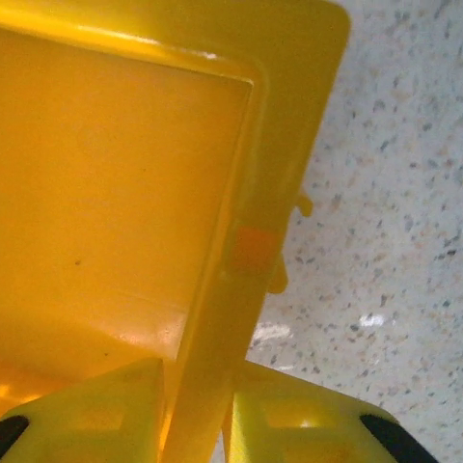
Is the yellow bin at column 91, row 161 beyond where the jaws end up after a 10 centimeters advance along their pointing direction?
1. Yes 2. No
2. No
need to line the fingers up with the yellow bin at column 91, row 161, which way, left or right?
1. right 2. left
2. left
